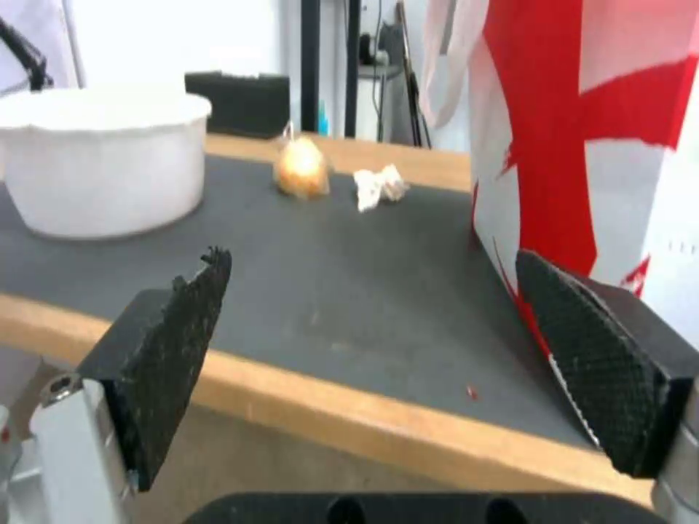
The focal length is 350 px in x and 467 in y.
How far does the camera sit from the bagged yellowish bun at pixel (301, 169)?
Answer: 49.3 cm or so.
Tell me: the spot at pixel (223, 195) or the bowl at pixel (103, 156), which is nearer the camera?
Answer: Closer: the bowl at pixel (103, 156)
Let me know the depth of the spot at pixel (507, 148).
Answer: It's 26.5 cm away.
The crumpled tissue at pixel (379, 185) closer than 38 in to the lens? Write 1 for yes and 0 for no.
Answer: 1
